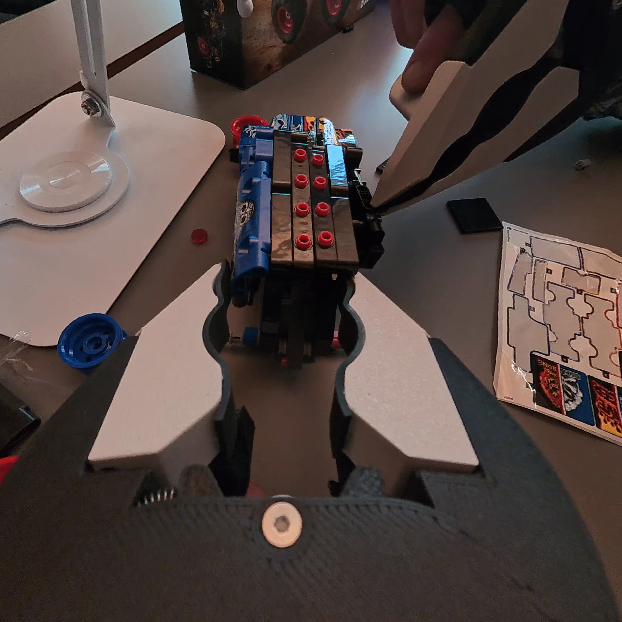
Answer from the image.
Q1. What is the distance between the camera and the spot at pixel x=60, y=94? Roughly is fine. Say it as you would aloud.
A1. Twenty-eight centimetres

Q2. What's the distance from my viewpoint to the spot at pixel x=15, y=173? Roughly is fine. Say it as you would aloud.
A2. Twenty-two centimetres

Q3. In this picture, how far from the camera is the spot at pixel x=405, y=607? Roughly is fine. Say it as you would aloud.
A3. Four centimetres

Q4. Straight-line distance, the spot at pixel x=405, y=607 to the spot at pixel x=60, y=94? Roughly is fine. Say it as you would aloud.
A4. Forty-two centimetres

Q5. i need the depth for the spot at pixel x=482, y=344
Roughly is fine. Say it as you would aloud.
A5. Twenty-one centimetres

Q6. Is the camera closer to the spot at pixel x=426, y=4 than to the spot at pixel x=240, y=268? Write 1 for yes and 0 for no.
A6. 0

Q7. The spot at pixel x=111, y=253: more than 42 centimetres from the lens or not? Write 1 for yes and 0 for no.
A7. 0

